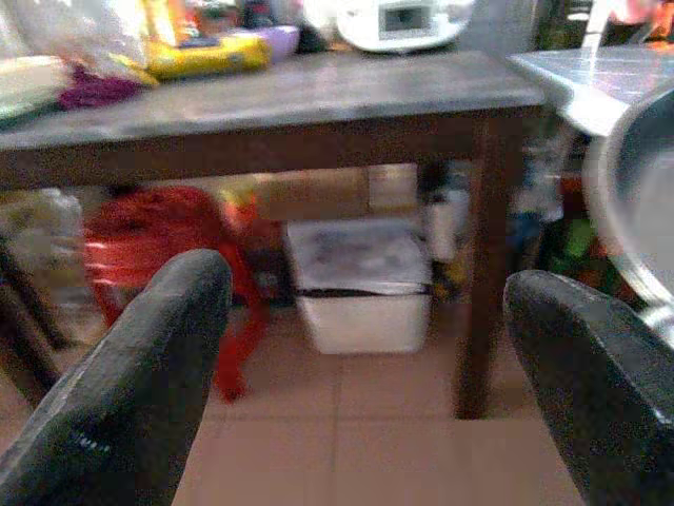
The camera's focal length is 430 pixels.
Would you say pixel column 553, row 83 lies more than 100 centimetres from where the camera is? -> no
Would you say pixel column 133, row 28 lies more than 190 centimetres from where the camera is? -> no
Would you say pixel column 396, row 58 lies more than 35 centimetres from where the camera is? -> yes
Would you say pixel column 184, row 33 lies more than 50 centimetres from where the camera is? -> yes
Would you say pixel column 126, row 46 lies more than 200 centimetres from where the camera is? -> no
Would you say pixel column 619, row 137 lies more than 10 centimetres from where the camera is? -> yes
